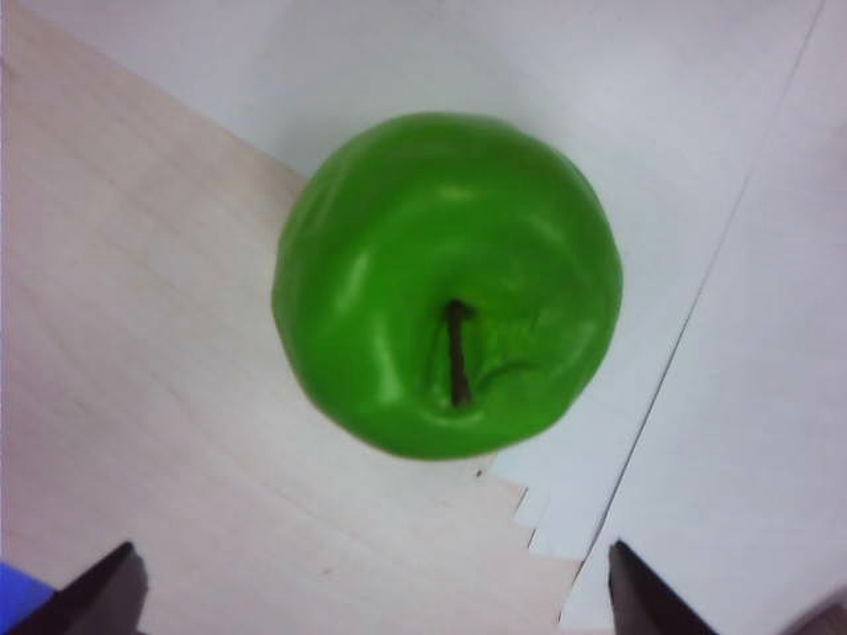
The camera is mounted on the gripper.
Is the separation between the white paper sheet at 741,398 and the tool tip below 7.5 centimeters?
Nope
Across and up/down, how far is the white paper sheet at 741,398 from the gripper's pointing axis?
Right: 12.4 centimeters, down: 6.4 centimeters
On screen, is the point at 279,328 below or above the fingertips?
Above
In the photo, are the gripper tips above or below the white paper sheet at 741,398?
Below
